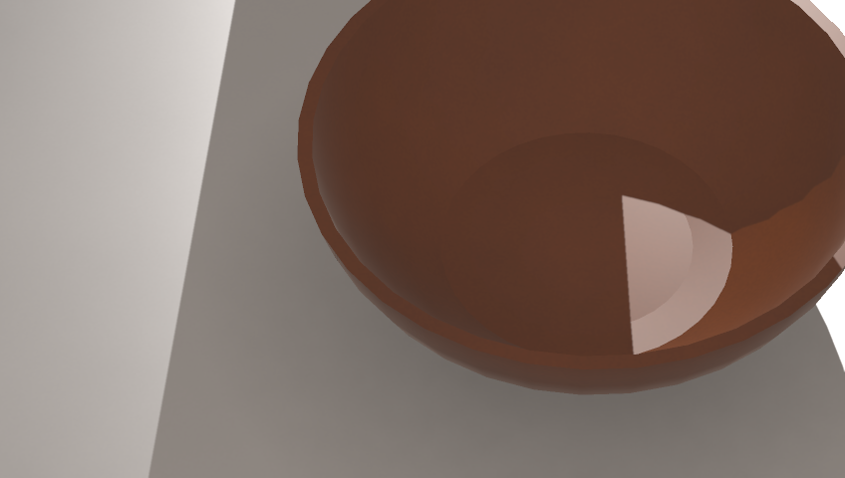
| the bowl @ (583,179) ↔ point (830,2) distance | 3 in. |
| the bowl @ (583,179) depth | 17 in. |
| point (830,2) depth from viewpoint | 19 in. |
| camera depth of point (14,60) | 19 in. |
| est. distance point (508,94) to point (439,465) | 4 in. |
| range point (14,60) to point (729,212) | 7 in. |
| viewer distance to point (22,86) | 18 in. |
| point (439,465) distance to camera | 16 in. |
